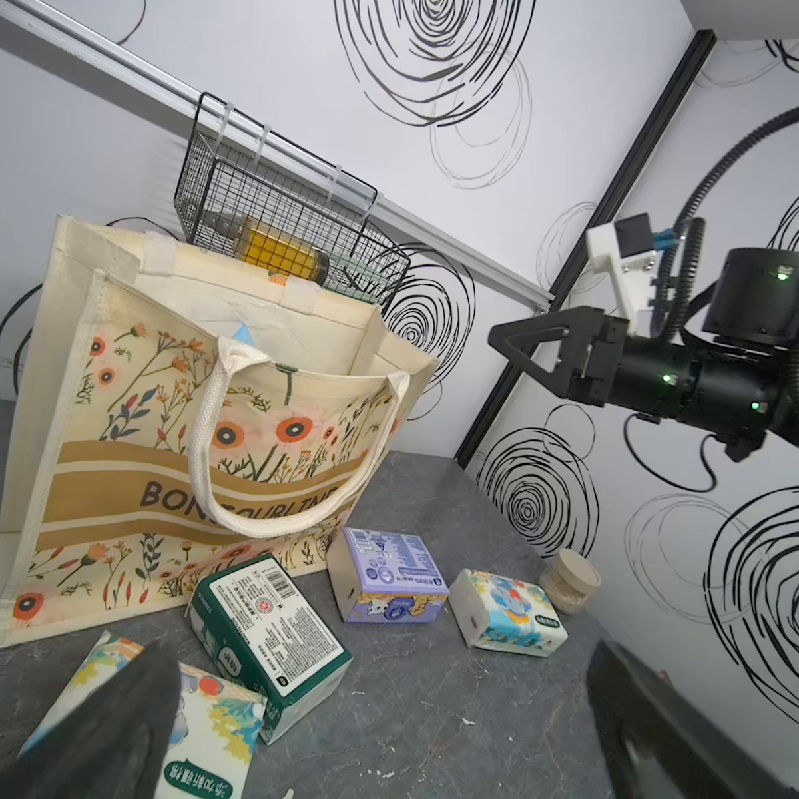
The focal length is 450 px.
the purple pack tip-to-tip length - 14.6 centimetres
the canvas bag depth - 30.7 centimetres
